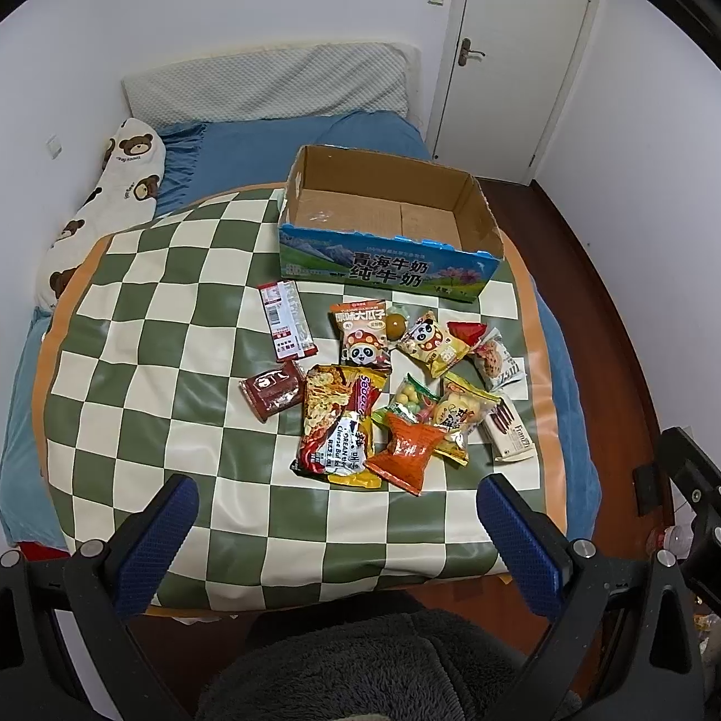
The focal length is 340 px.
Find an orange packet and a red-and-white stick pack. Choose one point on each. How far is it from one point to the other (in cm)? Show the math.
Orange packet: at (404, 452), depth ~ 42.3 cm
Red-and-white stick pack: at (286, 320), depth ~ 49.9 cm
Difference across the image ~ 24.0 cm
Depth difference = 49.9 - 42.3 = 7.6 cm
Straight-line distance = sqrt(difference across the image**2 + depth difference**2) = sqrt(24.0**2 + 7.6**2) = 25.2 cm
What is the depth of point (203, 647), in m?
0.828
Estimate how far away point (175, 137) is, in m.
1.282
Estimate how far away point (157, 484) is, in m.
0.403
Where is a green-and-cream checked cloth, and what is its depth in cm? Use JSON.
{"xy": [156, 400], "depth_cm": 44.2}
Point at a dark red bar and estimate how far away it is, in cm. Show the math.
Position in the image: (272, 389)
Opposite edges: (249, 403), (302, 375)
Apparent size = sqrt((302 - 249)**2 + (403 - 375)**2) = 60 px
Actual size ~ 8.5 cm
Depth = focal length * actual size / apparent size = 340 * 8.5 / 60 = 48.2 cm
